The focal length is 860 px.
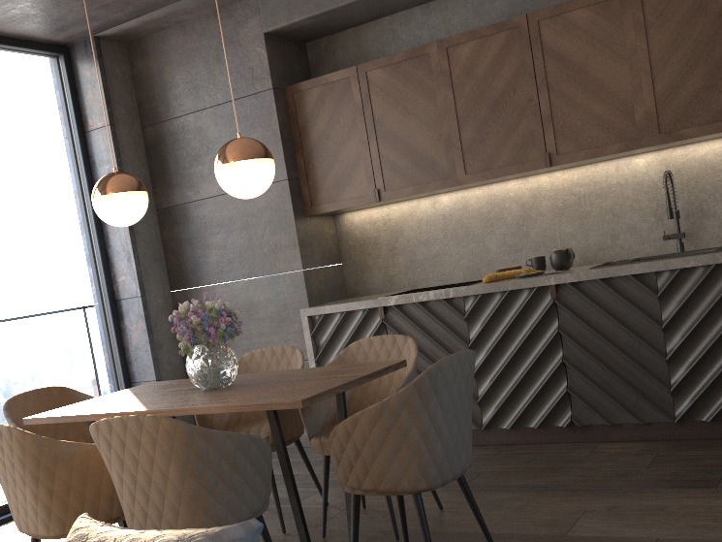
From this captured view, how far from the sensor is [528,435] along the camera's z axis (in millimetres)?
4897

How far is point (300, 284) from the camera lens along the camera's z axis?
5.70 metres

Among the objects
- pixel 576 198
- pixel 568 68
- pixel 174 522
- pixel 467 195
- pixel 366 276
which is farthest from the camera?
pixel 366 276

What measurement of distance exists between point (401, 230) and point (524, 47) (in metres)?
1.48

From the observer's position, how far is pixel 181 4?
5.62m

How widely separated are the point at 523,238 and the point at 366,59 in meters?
1.62

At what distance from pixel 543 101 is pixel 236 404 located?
2.79 meters

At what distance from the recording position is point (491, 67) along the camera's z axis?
16.5ft

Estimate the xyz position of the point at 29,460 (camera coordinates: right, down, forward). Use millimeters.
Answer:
(-1164, 663, 2970)

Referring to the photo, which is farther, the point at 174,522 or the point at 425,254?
the point at 425,254

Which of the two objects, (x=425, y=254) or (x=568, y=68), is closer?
(x=568, y=68)

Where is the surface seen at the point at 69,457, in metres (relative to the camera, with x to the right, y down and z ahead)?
(-1.03, 0.66, 3.00)

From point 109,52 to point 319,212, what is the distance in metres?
1.91

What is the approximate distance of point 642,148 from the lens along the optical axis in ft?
15.3

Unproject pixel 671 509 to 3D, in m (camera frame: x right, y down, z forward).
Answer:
(1.26, 0.97, 3.43)

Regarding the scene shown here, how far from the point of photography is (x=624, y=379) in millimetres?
4566

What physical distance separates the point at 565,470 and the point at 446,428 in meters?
1.60

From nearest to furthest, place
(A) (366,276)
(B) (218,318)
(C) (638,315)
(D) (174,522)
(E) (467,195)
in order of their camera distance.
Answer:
(D) (174,522), (B) (218,318), (C) (638,315), (E) (467,195), (A) (366,276)

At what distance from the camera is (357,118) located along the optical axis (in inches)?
217

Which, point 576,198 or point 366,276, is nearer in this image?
point 576,198

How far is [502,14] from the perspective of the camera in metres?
5.34

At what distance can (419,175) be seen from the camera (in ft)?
17.5

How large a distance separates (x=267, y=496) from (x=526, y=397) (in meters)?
2.30
